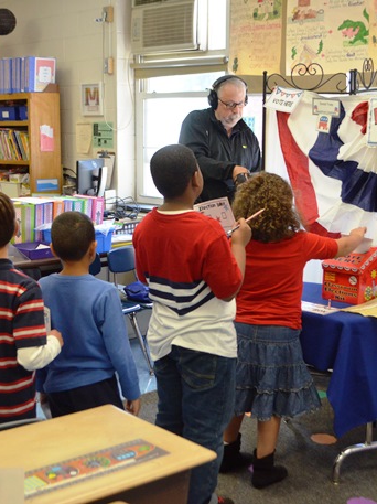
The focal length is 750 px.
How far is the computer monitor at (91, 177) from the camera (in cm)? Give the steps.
Opposite edges: (91, 158), (91, 195)
Physical size: about 27.0 cm
Size in pixels = 195 - 158 = 37 px
Depth = focal length * physical size / size in pixels = 750 * 27.0 / 37 = 547.3 cm
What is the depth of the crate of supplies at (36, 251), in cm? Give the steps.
Opposite edges: (15, 247), (49, 245)
Physical size: about 20.1 cm
Size in pixels = sqrt((49 - 15)^2 + (247 - 245)^2) = 34 px
Depth = focal length * physical size / size in pixels = 750 * 20.1 / 34 = 443.4 cm
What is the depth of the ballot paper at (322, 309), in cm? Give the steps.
Opposite edges: (301, 305), (339, 310)
Physical size: about 15.9 cm
Size in pixels = sqrt((339 - 301)^2 + (310 - 305)^2) = 38 px
Depth = focal length * physical size / size in pixels = 750 * 15.9 / 38 = 313.8 cm
